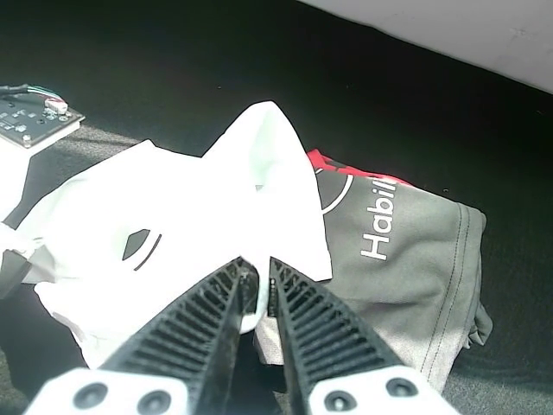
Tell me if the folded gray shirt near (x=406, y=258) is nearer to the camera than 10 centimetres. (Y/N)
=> N
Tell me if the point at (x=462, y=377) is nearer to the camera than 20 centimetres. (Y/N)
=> N
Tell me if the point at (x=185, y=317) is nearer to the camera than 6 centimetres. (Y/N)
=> N
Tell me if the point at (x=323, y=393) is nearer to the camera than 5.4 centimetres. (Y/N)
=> N
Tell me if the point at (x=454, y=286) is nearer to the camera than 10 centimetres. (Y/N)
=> N
